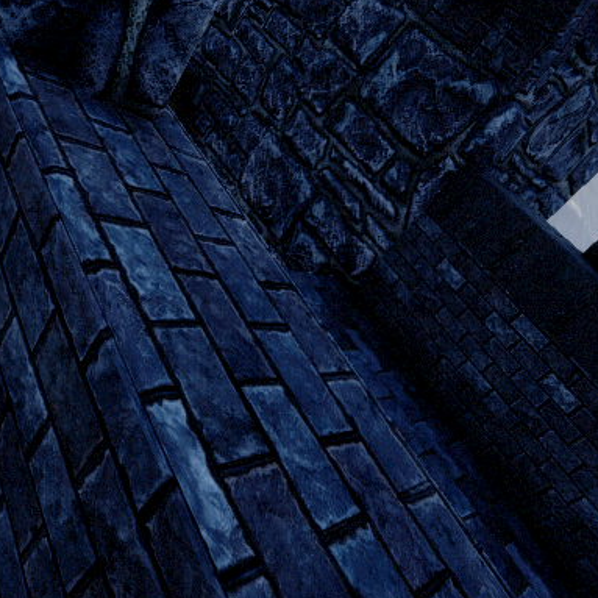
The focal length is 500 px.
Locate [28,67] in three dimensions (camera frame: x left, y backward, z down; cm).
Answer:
(114, -213, -97)

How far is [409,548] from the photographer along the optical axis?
54.3 inches

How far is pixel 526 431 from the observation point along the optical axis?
13.2 feet

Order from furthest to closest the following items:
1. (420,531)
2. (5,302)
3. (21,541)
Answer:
1. (5,302)
2. (21,541)
3. (420,531)

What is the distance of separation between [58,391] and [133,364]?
1.24 feet

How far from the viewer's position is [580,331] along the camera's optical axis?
3.83 metres

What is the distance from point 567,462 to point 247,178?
180 inches

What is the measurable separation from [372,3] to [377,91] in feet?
3.04

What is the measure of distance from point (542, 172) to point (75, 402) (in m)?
5.82

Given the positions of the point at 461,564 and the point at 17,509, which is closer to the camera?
the point at 461,564

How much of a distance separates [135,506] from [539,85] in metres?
4.59

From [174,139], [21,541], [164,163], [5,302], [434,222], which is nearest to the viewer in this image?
[21,541]

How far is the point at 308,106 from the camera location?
5.70 m

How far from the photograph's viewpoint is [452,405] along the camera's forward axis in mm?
4438

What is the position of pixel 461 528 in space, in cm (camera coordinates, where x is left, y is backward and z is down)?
(-52, -160, 74)

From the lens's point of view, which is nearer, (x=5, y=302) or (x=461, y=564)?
(x=461, y=564)

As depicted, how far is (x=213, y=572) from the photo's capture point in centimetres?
102

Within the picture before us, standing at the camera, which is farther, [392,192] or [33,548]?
[392,192]

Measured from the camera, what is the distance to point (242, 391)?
4.72 feet

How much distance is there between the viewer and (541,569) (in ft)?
12.1

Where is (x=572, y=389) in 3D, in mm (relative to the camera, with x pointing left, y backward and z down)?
(-2089, -3841, 699)

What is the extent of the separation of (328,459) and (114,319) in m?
0.73

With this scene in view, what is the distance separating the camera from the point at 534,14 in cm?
409
